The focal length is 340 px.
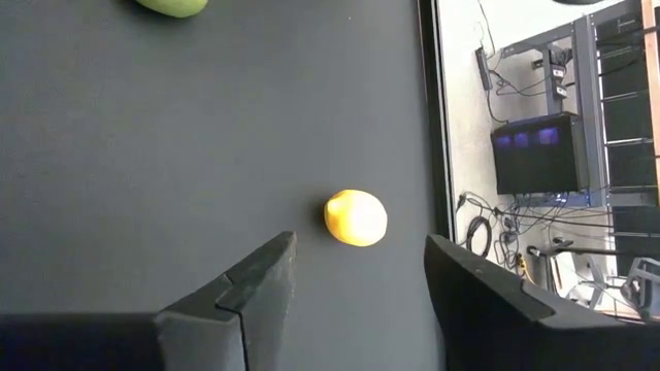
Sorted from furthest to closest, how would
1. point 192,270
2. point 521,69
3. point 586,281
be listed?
point 586,281 → point 521,69 → point 192,270

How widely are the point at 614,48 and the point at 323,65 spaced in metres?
2.583

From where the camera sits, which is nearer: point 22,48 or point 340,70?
point 22,48

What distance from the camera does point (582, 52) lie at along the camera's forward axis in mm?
2152

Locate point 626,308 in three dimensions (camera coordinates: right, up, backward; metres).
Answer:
(2.491, -1.027, -2.793)

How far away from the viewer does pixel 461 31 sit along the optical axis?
7.026 feet

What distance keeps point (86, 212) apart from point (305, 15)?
0.861 ft

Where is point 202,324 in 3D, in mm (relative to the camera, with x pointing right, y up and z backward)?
(-17, -18, -43)

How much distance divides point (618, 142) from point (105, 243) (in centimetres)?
264.6

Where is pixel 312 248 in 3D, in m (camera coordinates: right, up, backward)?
(-0.020, -0.060, -0.328)

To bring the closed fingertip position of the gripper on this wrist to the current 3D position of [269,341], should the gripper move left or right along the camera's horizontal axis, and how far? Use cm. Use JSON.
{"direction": "left", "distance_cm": 2.5}

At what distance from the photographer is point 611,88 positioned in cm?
208.5

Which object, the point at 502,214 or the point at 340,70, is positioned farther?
the point at 502,214

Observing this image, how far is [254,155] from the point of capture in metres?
0.294

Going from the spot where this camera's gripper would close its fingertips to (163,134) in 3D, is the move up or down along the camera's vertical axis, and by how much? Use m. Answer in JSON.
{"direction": "up", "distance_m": 0.059}

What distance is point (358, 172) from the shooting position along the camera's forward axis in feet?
1.216

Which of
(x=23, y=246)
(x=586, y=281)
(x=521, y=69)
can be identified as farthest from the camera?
(x=586, y=281)

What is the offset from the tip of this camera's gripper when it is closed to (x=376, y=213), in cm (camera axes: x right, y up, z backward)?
(3.2, -0.7, -21.0)

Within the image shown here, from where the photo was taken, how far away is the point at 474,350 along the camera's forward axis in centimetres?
7.5

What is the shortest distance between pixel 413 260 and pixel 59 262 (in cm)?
35.0

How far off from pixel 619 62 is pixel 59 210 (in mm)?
2818

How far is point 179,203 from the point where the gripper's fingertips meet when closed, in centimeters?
19.3

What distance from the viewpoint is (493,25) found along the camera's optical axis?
241.8 centimetres

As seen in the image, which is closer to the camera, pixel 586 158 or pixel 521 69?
pixel 586 158

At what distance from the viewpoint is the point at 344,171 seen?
1.178ft

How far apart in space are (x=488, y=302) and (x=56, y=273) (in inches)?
9.84

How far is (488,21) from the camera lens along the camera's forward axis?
2.377m
